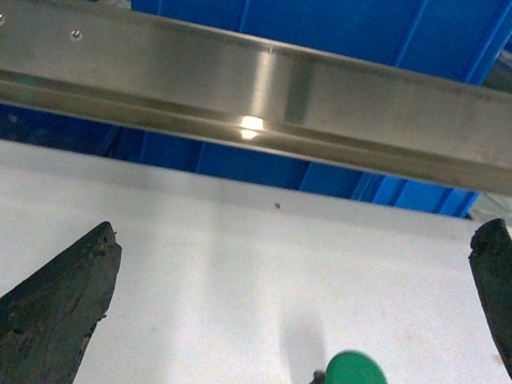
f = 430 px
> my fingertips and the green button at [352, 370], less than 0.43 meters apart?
yes
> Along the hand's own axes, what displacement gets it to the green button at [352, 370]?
0.045 meters right, 0.169 meters down, 0.072 meters forward
